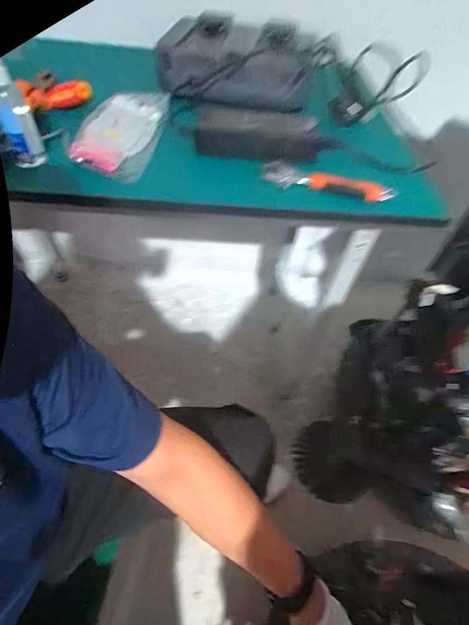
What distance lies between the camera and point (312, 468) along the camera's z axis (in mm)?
941

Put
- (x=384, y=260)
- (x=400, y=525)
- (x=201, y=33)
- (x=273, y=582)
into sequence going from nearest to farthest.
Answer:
(x=273, y=582) < (x=201, y=33) < (x=400, y=525) < (x=384, y=260)

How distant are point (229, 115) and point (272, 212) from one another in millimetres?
203

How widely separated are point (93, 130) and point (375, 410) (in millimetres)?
907

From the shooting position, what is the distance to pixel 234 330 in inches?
47.94

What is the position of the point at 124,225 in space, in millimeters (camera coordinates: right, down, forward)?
(-380, -301, 1180)

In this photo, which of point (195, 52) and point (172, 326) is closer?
point (195, 52)

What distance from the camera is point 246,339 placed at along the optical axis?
1198mm

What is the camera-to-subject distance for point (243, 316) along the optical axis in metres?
1.252

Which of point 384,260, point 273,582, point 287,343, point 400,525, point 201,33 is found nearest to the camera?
point 273,582

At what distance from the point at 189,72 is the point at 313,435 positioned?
0.928 metres

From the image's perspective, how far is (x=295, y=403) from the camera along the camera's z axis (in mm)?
1059

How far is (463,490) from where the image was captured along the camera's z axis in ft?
2.654

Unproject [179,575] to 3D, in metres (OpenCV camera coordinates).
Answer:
(-0.127, 0.604, 0.782)

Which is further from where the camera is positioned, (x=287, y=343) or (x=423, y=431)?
(x=287, y=343)

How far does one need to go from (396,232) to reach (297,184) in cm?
89.0

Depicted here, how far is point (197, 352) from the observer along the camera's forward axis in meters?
1.163

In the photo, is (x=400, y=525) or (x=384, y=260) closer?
(x=400, y=525)

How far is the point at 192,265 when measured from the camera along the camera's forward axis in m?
1.332

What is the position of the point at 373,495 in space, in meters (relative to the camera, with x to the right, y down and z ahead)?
(0.359, 0.473, 0.880)

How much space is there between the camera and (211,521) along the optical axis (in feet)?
1.245

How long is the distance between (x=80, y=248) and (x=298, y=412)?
37.83 inches

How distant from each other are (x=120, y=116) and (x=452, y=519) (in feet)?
3.601
